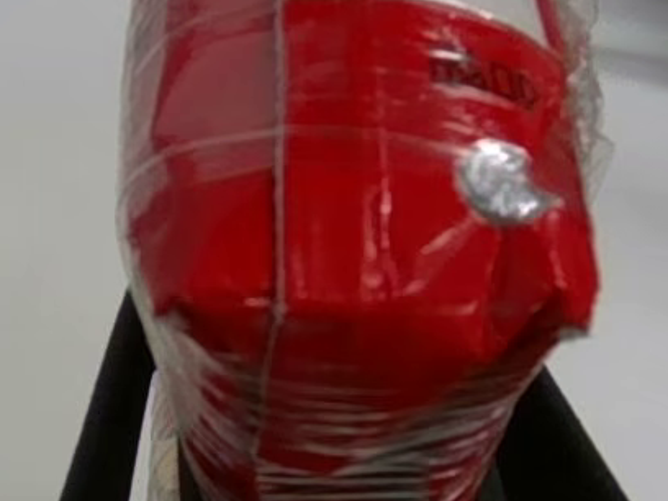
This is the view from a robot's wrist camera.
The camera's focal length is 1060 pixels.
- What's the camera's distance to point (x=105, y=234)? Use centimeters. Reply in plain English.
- Relative to the camera, point (x=105, y=234) sits at a depth of 38.2 cm.
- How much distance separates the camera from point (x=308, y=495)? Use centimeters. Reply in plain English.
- Along the camera's viewing axis, point (x=308, y=495) is 7.6 cm out.
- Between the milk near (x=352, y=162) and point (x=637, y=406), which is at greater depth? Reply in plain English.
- Of the pair the milk near (x=352, y=162) and point (x=637, y=406), the one farther out is point (x=637, y=406).
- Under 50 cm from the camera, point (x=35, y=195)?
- Yes
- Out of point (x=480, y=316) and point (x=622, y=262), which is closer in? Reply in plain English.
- For point (x=480, y=316) versus point (x=622, y=262), closer to the camera is point (x=480, y=316).
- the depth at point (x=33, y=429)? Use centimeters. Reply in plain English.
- The camera is separated from point (x=33, y=429) by 33.2 cm.
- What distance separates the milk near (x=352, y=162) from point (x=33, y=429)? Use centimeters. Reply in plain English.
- Measured point to point, the milk near (x=352, y=162) and point (x=33, y=429) are 29.4 cm apart.
